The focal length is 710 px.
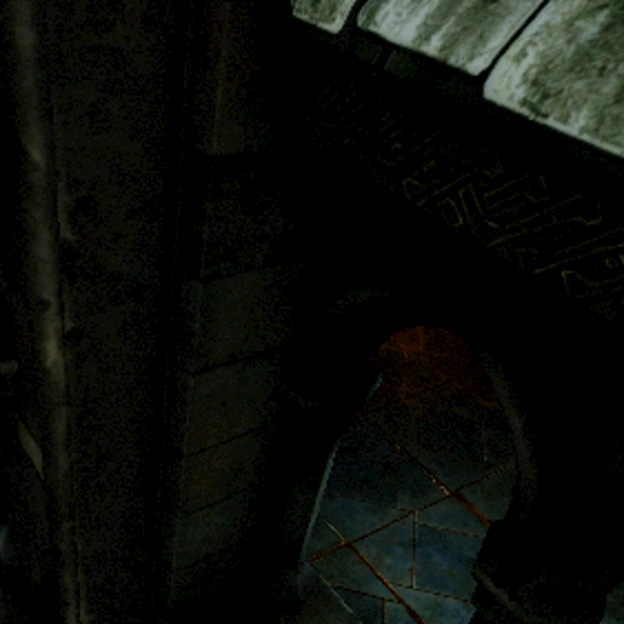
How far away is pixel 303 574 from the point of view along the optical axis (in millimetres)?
3067

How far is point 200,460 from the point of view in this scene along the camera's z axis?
7.83 ft

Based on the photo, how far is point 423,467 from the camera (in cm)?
537

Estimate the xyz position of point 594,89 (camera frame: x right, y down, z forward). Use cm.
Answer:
(40, -31, 124)

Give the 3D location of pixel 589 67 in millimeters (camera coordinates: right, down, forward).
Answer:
(402, -344, 1259)

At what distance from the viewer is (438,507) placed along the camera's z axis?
5048 millimetres

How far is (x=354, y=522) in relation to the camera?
15.7 ft

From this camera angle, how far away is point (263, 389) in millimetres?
2402

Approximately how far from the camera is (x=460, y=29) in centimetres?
141

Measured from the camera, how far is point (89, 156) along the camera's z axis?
1724 mm

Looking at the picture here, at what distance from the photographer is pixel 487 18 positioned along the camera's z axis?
54.8 inches
